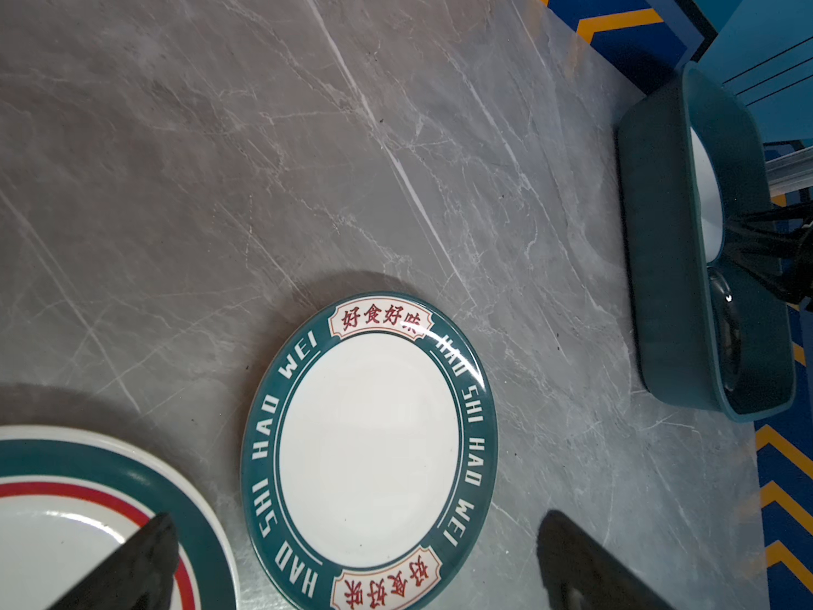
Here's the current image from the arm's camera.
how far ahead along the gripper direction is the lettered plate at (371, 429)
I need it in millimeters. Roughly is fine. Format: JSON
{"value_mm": 121}
